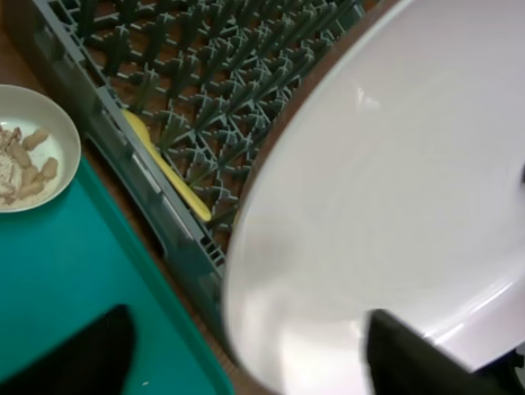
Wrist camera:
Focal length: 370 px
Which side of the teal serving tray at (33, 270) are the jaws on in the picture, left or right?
right
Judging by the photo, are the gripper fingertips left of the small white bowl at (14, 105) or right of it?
right
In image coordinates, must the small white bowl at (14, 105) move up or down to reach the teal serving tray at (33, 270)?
down
